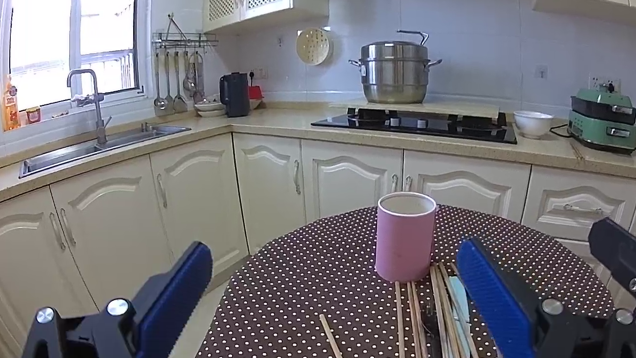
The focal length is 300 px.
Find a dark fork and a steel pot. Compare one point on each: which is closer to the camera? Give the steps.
Dark fork: at (432, 339), depth ≈ 27.7 cm
Steel pot: at (394, 72), depth ≈ 110.2 cm
Depths: 27.7 < 110.2
Answer: dark fork
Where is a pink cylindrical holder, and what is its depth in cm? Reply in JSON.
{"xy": [405, 244], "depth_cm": 37.2}
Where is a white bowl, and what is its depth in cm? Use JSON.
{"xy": [533, 123], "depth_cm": 84.0}
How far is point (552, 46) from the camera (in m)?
1.010
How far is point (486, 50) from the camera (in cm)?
118.6
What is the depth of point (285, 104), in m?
1.851
